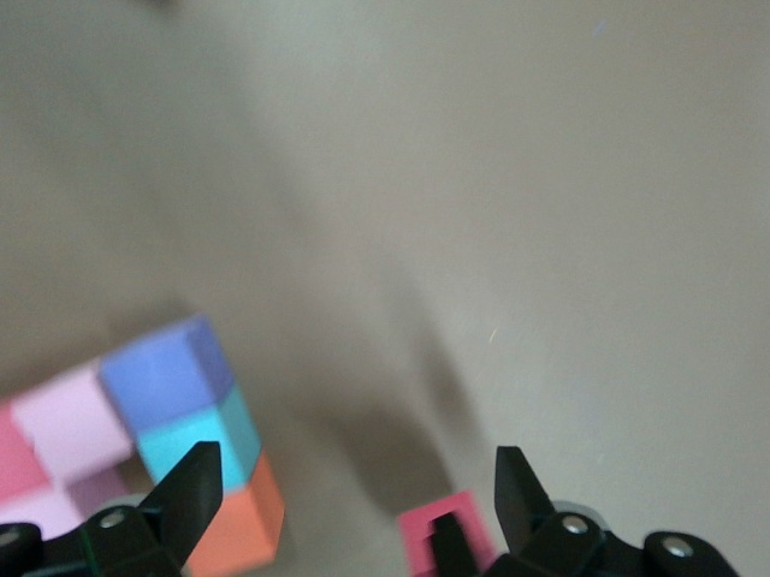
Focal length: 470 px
The pink block at [67, 420] measures 5.9 cm across.
In camera coordinates, the light blue block at [225, 423] has a depth of 33.5 cm.
The camera sees the orange block at [238, 541] at a depth of 33.9 cm.
